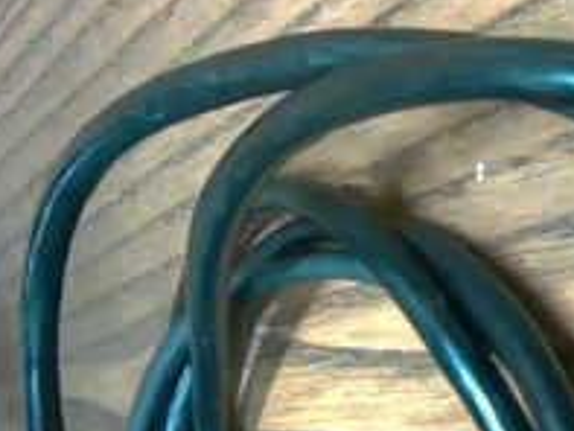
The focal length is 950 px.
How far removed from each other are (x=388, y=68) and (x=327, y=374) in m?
0.059

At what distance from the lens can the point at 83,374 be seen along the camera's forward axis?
0.626ft

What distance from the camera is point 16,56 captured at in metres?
0.197

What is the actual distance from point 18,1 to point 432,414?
0.119m

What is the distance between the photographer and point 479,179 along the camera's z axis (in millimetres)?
107

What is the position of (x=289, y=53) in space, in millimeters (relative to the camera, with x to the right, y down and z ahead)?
(1, -16, 100)

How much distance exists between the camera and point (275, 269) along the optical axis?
0.414 ft

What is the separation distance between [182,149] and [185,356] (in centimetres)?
3.5

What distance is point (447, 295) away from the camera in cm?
10.2

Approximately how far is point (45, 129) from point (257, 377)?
0.072m

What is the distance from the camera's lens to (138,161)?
16.6 centimetres

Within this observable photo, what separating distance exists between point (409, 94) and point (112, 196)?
9.8 cm

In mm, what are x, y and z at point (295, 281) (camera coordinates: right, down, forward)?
(2, 9, 126)

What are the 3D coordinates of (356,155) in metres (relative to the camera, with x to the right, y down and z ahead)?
(0.009, -0.008, 0.123)

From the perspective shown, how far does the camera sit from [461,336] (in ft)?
0.324

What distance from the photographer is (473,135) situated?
0.107 m

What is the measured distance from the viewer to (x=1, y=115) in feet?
0.673

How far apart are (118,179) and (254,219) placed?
0.157ft
